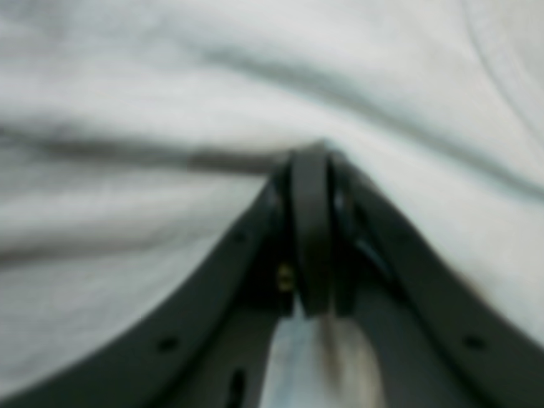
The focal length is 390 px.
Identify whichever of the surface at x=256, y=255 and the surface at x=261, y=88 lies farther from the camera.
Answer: the surface at x=261, y=88
